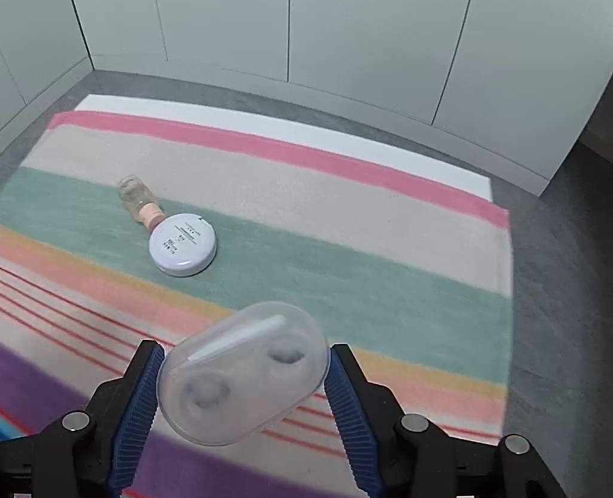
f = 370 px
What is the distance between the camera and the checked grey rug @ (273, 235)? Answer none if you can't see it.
none

Locate the white compact and estimate the distance from the camera (cm). Answer none if you can't see it.
(183, 245), 28.8 centimeters

